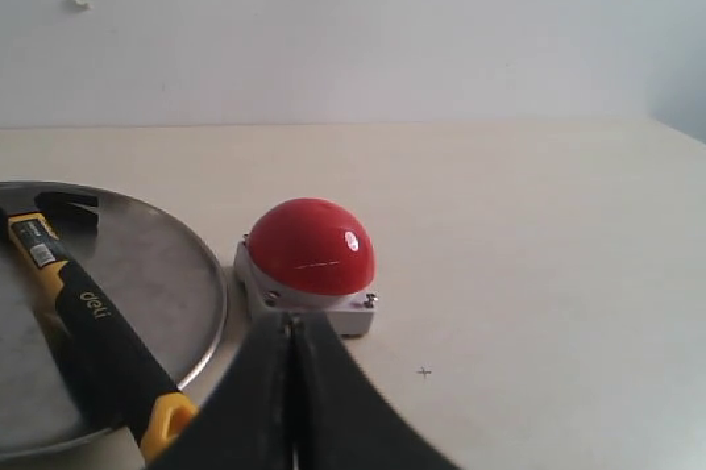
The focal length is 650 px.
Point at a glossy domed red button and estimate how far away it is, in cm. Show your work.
Position in the image: (306, 242)
Endpoints: (248, 247), (372, 247)
Span in the image = 372 - 248 = 124 px
Actual span ~ 8.7 cm
Distance from the camera = focal length * actual span / span in the image = 650 * 8.7 / 124 = 45.6 cm
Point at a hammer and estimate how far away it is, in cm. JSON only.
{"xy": [154, 407], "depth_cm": 31.3}
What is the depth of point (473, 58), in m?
0.815
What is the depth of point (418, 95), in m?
0.816
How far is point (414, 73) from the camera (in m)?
0.792
